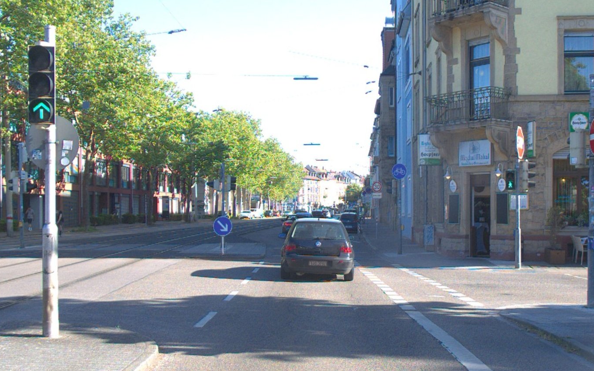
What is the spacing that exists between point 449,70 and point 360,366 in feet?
62.1

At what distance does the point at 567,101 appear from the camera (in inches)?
881

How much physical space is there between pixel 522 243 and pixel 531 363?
15879 mm

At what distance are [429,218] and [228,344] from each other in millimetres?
23593

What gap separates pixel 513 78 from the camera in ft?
74.3

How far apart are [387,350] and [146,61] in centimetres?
5121

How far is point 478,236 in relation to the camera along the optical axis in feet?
87.0

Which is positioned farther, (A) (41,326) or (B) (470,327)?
(B) (470,327)

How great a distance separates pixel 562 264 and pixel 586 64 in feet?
21.4

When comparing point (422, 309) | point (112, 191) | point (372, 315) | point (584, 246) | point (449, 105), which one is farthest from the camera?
point (112, 191)

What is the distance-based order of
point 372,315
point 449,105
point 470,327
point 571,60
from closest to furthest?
point 470,327 → point 372,315 → point 571,60 → point 449,105

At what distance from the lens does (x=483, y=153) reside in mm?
23194

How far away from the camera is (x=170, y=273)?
17206 millimetres

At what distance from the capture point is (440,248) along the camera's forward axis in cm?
2710

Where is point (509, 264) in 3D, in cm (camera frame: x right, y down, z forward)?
(646, 230, 2112)

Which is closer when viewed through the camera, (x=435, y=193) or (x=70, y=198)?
(x=435, y=193)

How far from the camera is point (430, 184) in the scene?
30.8 m

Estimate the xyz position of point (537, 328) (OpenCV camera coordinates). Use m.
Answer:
(3.30, 1.87, 9.48)

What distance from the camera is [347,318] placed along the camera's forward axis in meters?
10.4

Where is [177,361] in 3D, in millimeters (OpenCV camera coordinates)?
(-1209, 1708, 7197)

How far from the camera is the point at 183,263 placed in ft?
66.6

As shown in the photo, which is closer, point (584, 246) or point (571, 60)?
point (584, 246)

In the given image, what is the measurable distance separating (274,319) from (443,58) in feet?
59.0
